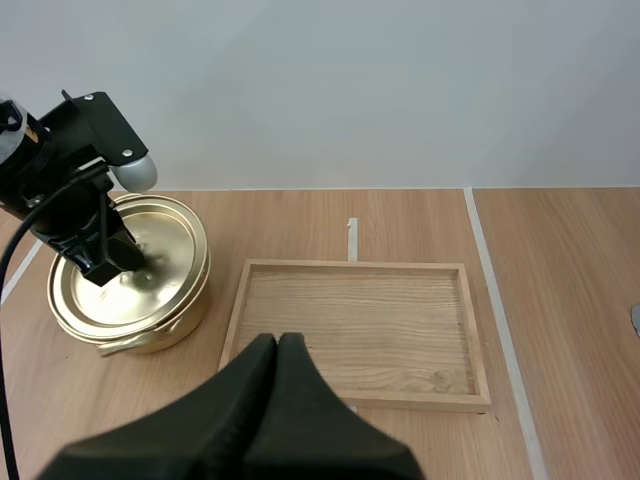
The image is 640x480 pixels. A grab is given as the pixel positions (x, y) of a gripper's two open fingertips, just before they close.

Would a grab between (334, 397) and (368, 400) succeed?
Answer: No

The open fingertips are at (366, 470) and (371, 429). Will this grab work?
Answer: No

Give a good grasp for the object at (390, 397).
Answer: [[346, 415], [348, 382]]

